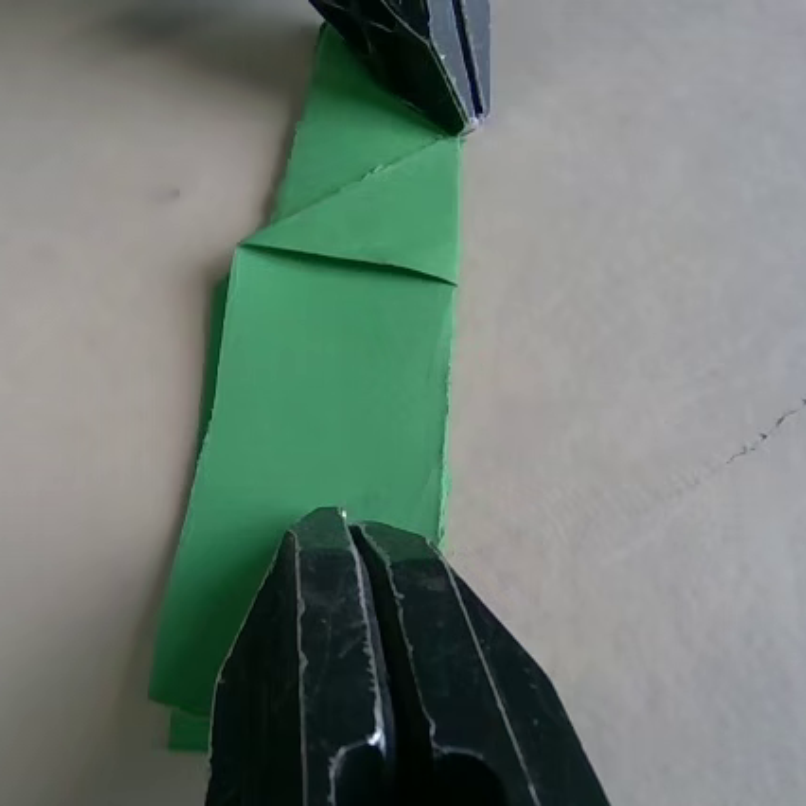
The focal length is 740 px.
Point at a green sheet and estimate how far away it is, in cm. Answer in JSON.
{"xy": [332, 339], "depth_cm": 12.1}
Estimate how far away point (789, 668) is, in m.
0.097
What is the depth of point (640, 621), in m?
0.101
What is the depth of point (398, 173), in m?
0.136
